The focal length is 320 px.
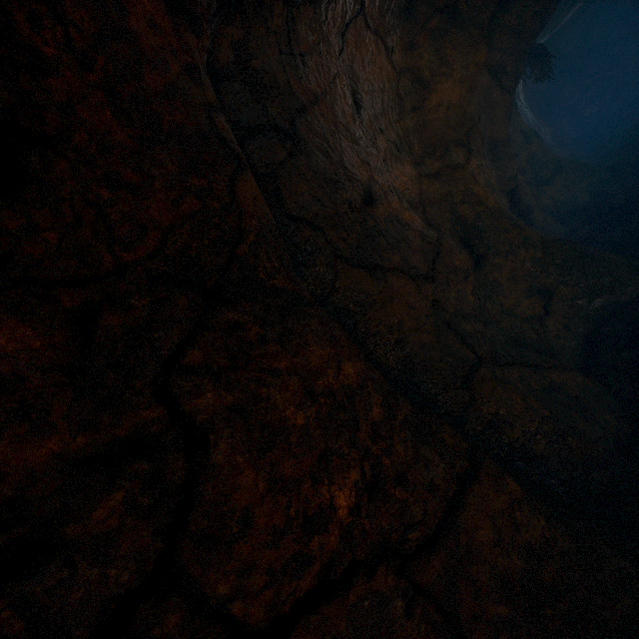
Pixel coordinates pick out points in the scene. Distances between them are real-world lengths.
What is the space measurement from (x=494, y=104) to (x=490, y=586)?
26.1ft

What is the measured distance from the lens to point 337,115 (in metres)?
3.08

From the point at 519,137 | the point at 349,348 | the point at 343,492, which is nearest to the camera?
the point at 343,492

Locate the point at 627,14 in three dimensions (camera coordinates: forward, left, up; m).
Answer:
(14.54, -14.02, 13.88)

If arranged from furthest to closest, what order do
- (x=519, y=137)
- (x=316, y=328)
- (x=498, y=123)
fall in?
(x=519, y=137)
(x=498, y=123)
(x=316, y=328)

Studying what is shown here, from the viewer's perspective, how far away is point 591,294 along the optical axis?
4.51 meters

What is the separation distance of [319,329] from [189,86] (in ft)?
5.73

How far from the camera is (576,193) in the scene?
8.82 m

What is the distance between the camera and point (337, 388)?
6.97ft

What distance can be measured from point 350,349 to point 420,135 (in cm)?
392

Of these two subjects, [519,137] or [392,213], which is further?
[519,137]

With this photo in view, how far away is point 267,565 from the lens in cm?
139

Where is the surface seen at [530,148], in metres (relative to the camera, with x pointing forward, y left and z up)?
(9.48, -6.27, 5.08)

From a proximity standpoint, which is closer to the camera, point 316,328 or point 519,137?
point 316,328

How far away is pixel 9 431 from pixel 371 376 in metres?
2.06

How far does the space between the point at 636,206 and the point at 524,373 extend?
6.09 metres

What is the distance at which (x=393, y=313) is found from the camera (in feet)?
10.0

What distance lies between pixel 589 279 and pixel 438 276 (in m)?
2.78

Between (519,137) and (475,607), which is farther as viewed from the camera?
(519,137)

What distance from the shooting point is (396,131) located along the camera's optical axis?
421 cm

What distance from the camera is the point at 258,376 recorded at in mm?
1825

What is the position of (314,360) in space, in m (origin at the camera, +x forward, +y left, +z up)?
(2.12, 0.04, -0.28)

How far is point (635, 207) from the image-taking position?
639 cm
